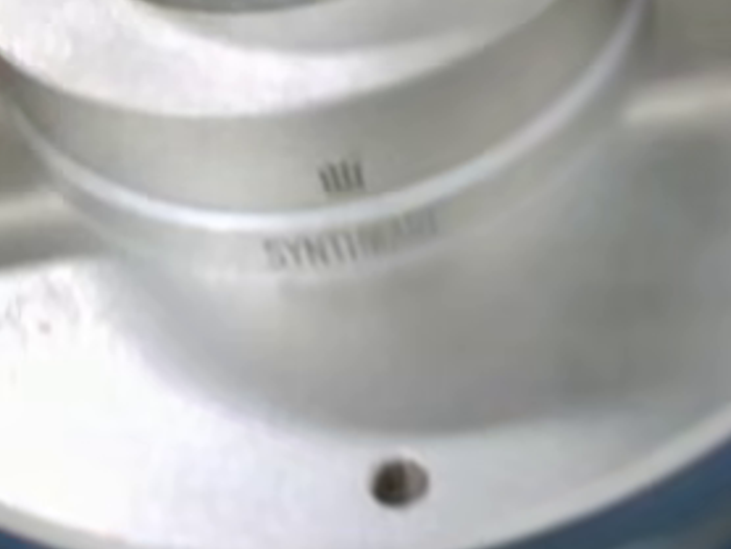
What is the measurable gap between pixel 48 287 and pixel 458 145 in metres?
0.048

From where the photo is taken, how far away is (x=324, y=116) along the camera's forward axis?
0.498ft

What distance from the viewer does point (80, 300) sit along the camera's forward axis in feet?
0.565

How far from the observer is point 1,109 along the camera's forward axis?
0.180 m

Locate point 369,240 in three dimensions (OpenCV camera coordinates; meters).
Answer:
(0.000, -0.004, 0.165)

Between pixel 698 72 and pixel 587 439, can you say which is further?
pixel 698 72

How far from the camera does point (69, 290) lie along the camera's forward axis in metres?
0.173

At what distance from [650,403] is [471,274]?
23 millimetres

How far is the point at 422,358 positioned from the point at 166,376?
0.087 ft

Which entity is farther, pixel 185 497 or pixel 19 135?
pixel 19 135

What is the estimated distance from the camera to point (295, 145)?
6.08 inches

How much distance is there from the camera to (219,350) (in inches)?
6.55

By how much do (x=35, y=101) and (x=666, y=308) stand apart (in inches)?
2.64

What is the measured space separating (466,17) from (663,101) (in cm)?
3.3

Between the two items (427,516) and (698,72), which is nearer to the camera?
(427,516)

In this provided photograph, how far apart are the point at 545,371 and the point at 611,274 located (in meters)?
0.013

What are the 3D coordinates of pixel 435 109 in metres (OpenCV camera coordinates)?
(0.007, -0.016, 0.155)

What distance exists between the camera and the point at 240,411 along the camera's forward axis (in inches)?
6.39

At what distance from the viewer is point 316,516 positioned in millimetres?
155

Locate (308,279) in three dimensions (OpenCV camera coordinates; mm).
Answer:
(-6, 1, 168)

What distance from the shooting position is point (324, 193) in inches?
6.30
